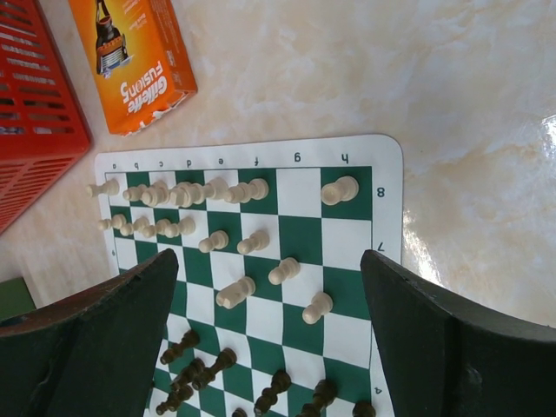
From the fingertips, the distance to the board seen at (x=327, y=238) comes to 11.0 centimeters.
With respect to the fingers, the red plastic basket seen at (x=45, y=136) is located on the left.
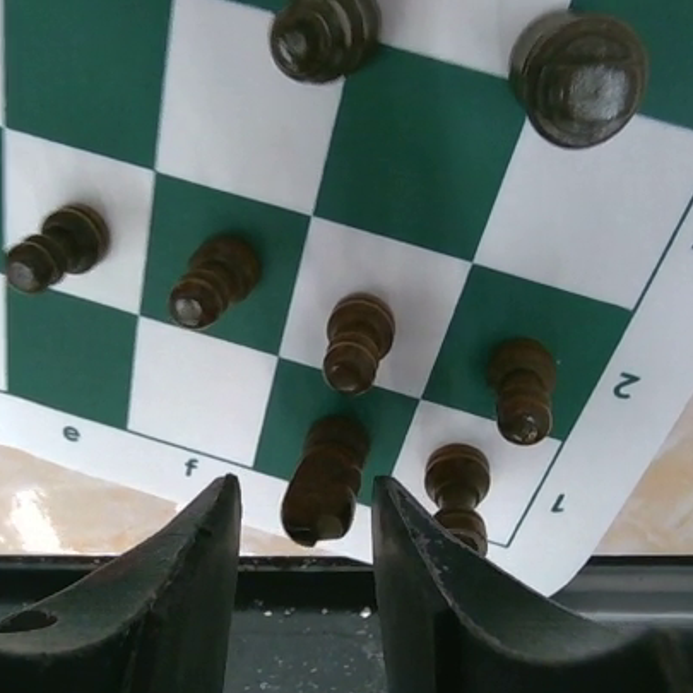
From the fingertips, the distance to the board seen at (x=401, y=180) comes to 7.0 centimeters.
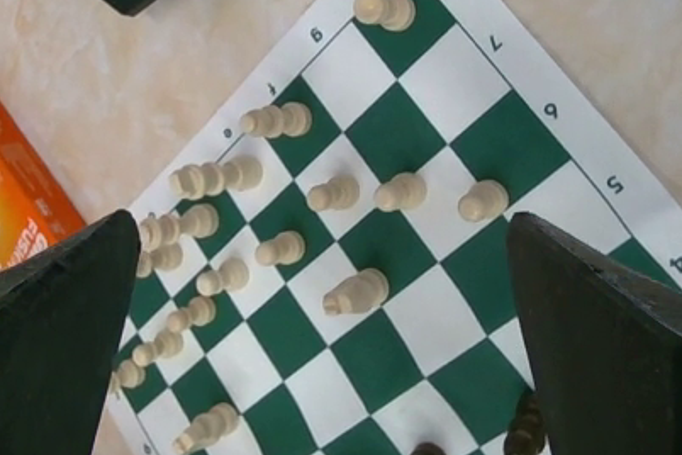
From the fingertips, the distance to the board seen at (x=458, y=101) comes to 15.0 centimeters.
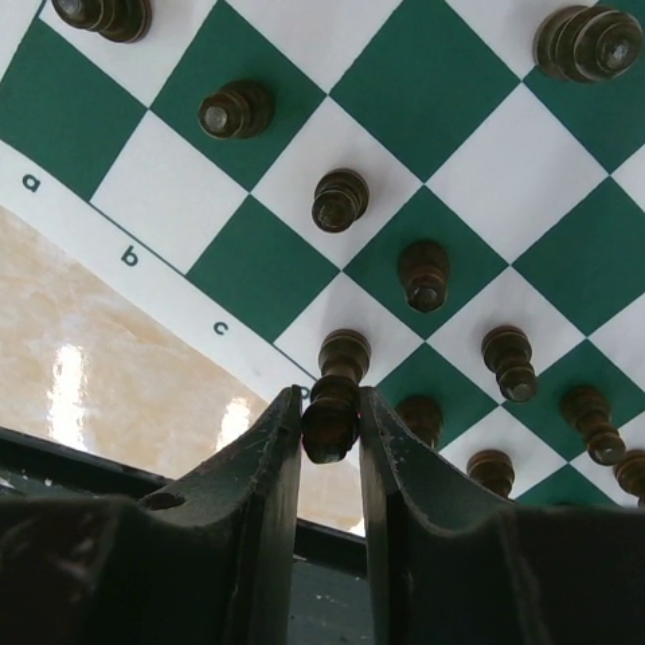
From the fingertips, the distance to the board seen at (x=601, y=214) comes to 9.5 centimeters.
